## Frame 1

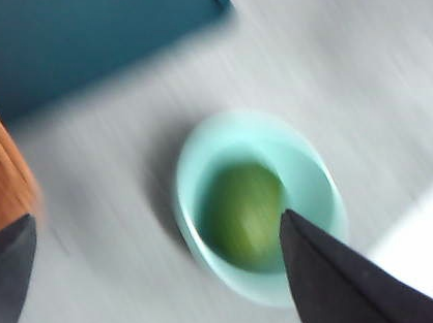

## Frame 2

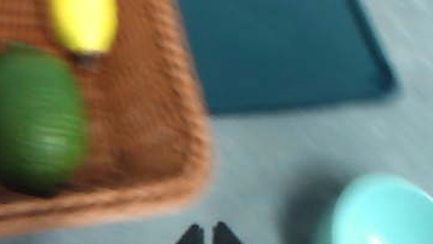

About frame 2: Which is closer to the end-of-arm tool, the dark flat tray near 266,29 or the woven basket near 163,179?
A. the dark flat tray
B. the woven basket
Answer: B
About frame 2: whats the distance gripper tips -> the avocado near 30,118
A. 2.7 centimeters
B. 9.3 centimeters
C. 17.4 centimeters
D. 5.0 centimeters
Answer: C
